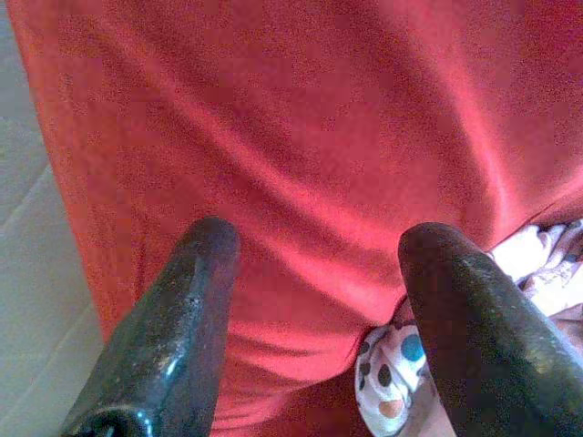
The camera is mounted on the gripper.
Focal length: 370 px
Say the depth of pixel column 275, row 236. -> Looks like 13.6 cm.
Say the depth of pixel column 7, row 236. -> Looks like 27.7 cm.
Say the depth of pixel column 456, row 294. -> Looks like 7.0 cm.
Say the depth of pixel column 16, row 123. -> Looks like 23.6 cm.
